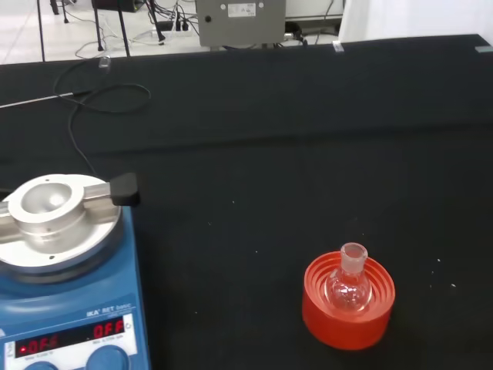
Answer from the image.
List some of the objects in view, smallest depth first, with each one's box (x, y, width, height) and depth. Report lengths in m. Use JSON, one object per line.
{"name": "blue hotplate stirrer", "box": [0, 174, 150, 196], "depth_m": 0.476}
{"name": "red flask stand", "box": [302, 251, 93, 99], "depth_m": 0.477}
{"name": "clear glass flask", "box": [324, 243, 48, 70], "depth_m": 0.489}
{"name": "gray metal box", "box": [196, 0, 90, 47], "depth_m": 2.303}

